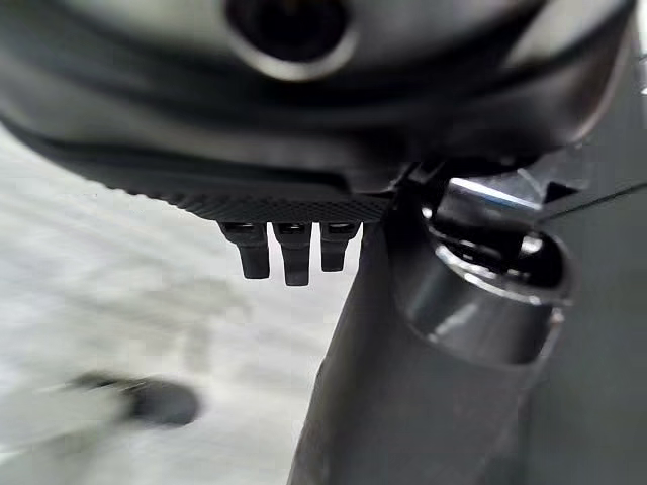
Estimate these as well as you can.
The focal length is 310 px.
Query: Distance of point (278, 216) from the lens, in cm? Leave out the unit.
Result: 9.0
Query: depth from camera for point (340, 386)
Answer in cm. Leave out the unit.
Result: 8.3
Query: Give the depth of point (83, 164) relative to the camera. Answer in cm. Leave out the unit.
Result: 6.0
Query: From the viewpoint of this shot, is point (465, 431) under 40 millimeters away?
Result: No
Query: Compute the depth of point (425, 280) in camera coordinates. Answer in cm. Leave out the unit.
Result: 5.8
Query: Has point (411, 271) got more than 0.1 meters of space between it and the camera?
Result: No
